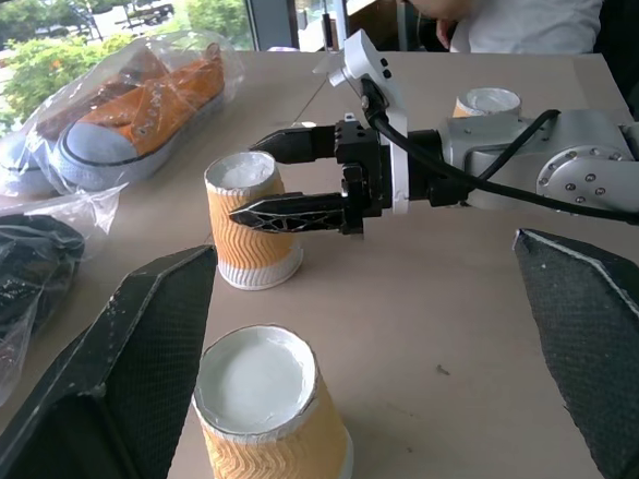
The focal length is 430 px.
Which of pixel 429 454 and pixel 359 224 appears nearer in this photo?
pixel 429 454

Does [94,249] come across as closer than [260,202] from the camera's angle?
No

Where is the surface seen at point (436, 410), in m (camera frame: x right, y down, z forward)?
(0.065, 0.095, 0.240)

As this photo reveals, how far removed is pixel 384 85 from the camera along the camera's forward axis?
23.2 centimetres

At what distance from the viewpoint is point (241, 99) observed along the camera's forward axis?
23.20 inches

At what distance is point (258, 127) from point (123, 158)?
17.1 centimetres

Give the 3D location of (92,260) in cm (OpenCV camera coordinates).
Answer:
(-19.2, 1.8, 36.8)

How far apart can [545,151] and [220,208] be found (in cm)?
20.3

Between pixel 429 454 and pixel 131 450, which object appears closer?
pixel 131 450

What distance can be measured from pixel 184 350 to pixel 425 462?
18.6 centimetres

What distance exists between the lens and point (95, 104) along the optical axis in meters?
0.447

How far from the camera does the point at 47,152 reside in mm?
397

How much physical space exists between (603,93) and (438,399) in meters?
0.465

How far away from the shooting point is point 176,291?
3.04 inches

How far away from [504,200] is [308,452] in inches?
7.31

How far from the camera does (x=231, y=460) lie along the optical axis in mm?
171

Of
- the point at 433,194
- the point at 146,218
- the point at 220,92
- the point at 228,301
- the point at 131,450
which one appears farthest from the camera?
the point at 220,92

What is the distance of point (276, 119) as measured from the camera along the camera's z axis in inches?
21.03

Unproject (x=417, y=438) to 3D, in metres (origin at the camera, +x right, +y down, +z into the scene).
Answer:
(0.052, 0.106, 0.230)

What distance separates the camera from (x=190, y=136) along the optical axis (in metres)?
0.508

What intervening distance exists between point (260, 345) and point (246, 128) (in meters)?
0.383

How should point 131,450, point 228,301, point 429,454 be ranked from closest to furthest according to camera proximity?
point 131,450, point 429,454, point 228,301

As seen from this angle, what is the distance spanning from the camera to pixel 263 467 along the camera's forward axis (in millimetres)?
172
